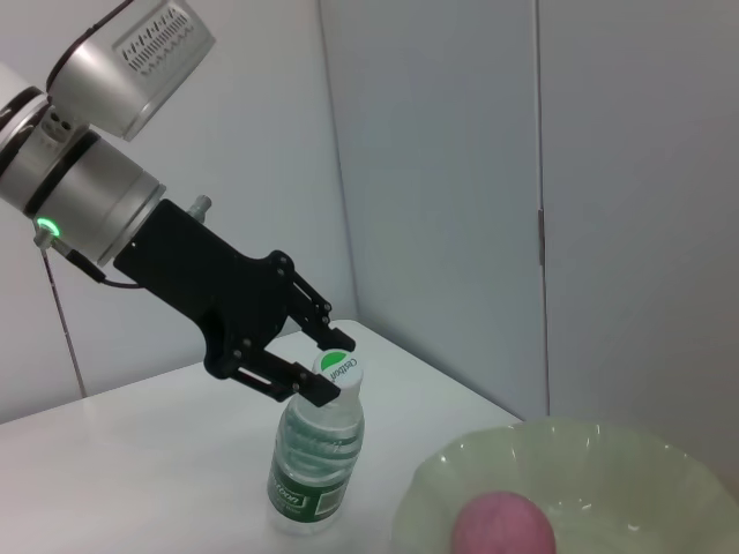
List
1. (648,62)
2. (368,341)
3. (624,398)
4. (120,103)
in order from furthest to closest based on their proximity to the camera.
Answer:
(368,341)
(624,398)
(648,62)
(120,103)

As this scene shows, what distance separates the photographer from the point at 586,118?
493 mm

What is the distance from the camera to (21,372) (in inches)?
29.91

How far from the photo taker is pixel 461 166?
643 mm

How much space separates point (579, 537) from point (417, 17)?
1.512 ft

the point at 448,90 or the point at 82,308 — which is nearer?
the point at 448,90

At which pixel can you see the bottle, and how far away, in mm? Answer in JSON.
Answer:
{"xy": [314, 456], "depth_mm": 467}

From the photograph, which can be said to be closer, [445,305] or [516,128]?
[516,128]

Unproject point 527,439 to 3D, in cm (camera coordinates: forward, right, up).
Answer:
(53.4, 11.4, -12.2)

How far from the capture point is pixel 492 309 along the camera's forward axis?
2.145 feet

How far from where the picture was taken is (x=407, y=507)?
47.6 centimetres

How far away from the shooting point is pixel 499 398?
68.2 centimetres

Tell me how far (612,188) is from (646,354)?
0.12 metres

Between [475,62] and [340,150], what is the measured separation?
31.0 cm

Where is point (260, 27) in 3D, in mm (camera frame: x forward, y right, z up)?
(798, -133, 285)

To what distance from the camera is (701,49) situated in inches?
15.93

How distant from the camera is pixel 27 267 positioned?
0.74 meters

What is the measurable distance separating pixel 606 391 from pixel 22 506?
499 millimetres
